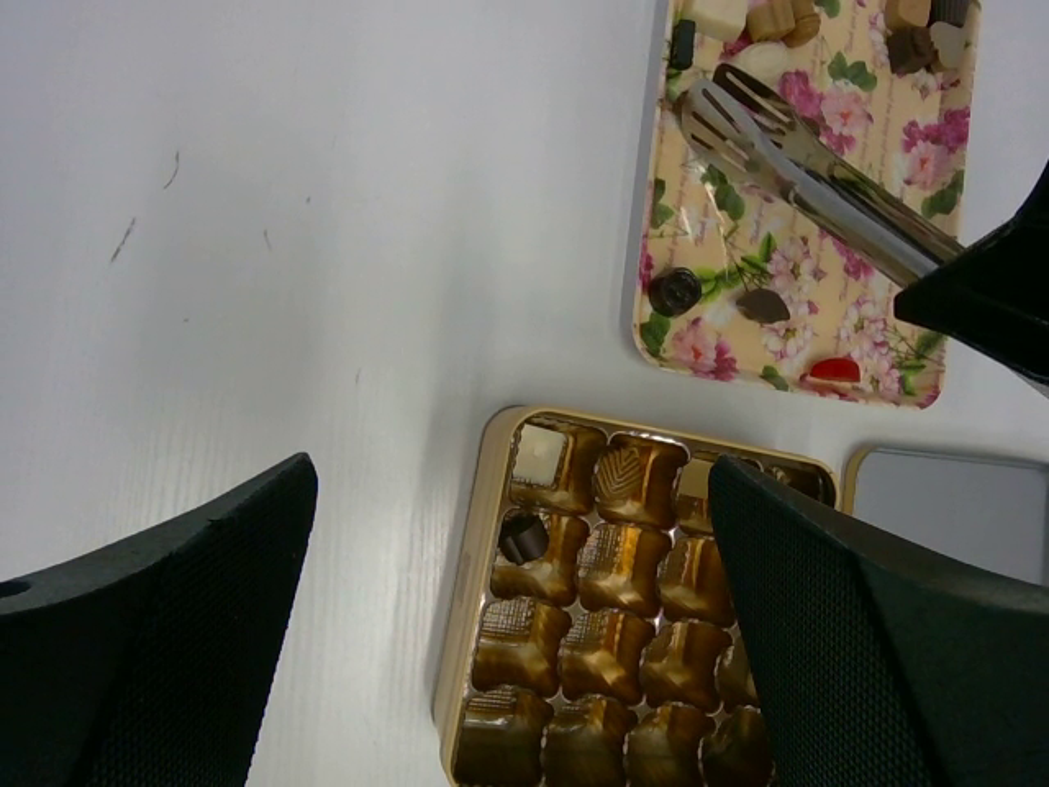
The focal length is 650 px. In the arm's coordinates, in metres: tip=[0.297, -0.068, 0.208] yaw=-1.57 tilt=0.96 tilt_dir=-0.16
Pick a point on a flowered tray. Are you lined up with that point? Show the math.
Flowered tray: at (902, 127)
Where the gripper would land if it went straight down: (428, 455)
Offset right in the image ≈ 0.296 m
Offset up in the image ≈ 0.208 m
Image right, in the arm's axes = (cos(yaw), sin(yaw)) = (cos(-1.57), sin(-1.57)) = (0.001, -1.000)
Image up, in the arm's axes = (-sin(yaw), cos(yaw)) = (1.000, 0.001)
Move = offset right × image right + offset up × image up = 0.296 × (0.001, -1.000) + 0.208 × (1.000, 0.001) = (0.208, -0.296) m
Goal = tip + move = (0.297, -0.068) + (0.208, -0.296) = (0.505, -0.364) m
Distance to move = √(0.208² + (-0.296)²) = 0.362 m
Lined up (within 0.02 m)? 0.362 ≥ 0.02, so no
